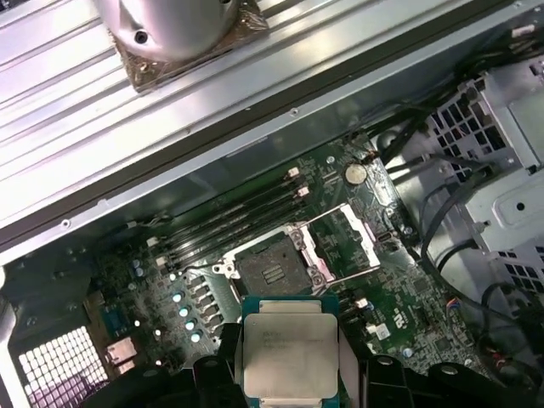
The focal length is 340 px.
How far away does the spot at <483, 59> sit from the point where this was shot in centimeters? Digits only.
=> 25.5
How far away does the cpu cover at pixel <345, 241> sit from the point where this was shot in centimeters? Digits only.
=> 32.5
How far away does the spot at <402, 305> sit from the point where this was shot in centimeters? Digits only.
=> 31.9
How far away does the spot at <402, 103> sit from the point where this was shot in centimeters? Digits only.
=> 30.6
How far away does the spot at <84, 155> sit from the point where this was shot in centimeters? Digits only.
=> 36.1
How far away does the spot at <14, 382> sit from the point where this was shot in centimeters? Digits only.
=> 19.3
Estimate depth: the spot at <230, 219>. Measure in centimeters. Digits only.
=> 32.7
Distance from the cpu cover at pixel <345, 241> to the spot at <402, 305> in centimeters? Digits only.
=> 8.1
